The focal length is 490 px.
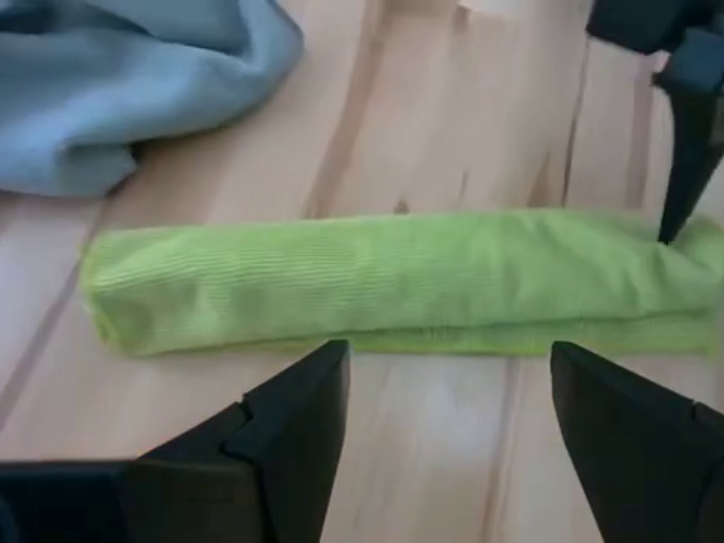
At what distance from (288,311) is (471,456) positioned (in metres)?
0.10

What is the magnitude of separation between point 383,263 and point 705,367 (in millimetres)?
165

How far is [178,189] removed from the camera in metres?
0.25

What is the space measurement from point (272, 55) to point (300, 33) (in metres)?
0.03

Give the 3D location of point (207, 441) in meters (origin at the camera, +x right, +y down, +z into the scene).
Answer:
(-0.020, 0.022, 0.065)

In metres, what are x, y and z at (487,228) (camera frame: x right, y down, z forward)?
(0.057, -0.019, 0.217)

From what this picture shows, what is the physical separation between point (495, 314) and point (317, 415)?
14.9 centimetres

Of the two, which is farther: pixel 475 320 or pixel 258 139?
pixel 258 139

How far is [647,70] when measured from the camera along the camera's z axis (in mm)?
281

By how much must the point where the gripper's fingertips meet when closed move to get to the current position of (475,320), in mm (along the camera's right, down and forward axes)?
(31, 2, 109)

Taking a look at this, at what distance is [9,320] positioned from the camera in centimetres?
22.9

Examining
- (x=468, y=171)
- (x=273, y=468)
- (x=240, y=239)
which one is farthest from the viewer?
(x=468, y=171)

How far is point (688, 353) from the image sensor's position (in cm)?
22.3

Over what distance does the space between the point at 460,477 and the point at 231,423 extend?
6.45 inches

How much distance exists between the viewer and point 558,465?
0.21m

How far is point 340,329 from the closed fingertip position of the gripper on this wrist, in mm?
115

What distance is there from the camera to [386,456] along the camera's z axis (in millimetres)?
209

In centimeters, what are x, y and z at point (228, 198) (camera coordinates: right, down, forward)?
(-6.5, -3.6, 24.9)

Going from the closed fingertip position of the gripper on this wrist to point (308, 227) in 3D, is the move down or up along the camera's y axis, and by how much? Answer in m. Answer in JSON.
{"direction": "up", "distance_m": 0.039}

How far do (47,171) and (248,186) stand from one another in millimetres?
84

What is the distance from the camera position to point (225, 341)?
0.22 meters

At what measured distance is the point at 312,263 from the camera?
204 millimetres

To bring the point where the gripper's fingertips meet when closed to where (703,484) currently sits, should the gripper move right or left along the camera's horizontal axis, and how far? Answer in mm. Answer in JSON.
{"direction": "right", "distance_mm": 21}

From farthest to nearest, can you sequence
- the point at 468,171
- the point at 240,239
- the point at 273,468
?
1. the point at 468,171
2. the point at 240,239
3. the point at 273,468

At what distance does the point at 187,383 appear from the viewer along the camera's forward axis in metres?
0.22

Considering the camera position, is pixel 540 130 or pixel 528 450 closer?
pixel 528 450

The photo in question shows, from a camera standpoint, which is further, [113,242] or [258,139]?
[258,139]
